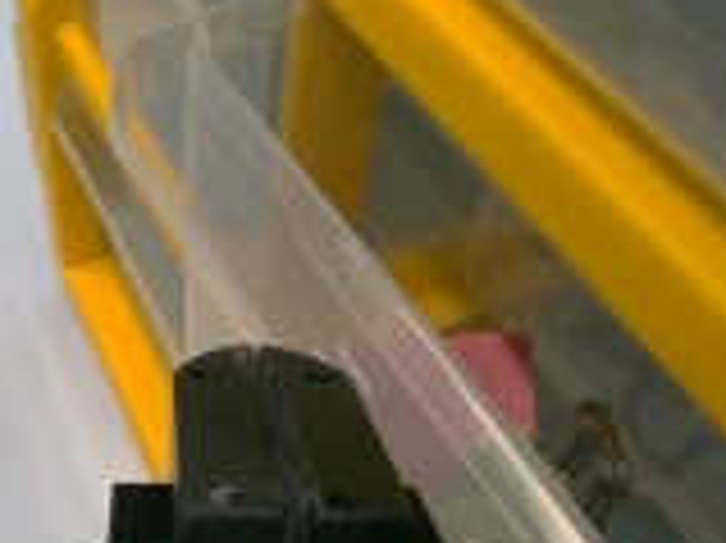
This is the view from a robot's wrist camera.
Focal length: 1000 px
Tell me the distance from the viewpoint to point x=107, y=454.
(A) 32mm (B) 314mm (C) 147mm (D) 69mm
B
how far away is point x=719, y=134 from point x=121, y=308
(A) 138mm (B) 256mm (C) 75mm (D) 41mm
B
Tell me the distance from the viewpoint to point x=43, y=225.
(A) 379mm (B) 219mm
A
